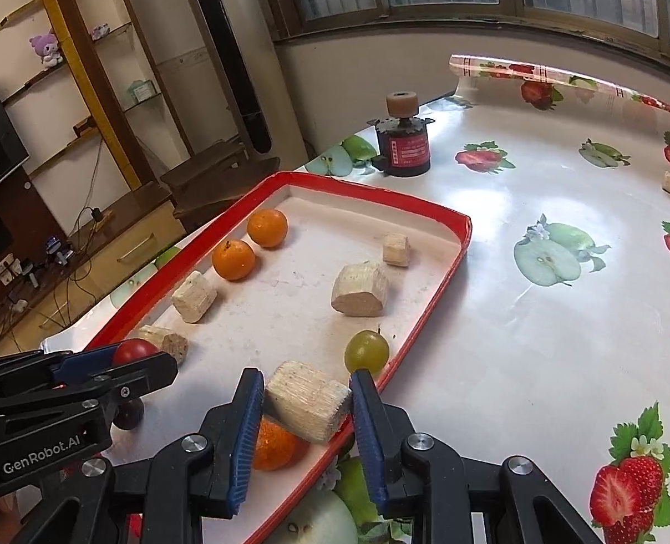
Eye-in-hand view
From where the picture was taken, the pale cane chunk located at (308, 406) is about 10.7 centimetres away.
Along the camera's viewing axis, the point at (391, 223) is 29.6 centimetres out.
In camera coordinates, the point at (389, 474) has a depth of 7.1 centimetres.
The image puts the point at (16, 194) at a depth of 122.5 centimetres.
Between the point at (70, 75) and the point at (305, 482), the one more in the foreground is the point at (305, 482).
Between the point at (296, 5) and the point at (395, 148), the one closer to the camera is the point at (395, 148).
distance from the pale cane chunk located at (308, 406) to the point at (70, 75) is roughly 210.4 centimetres
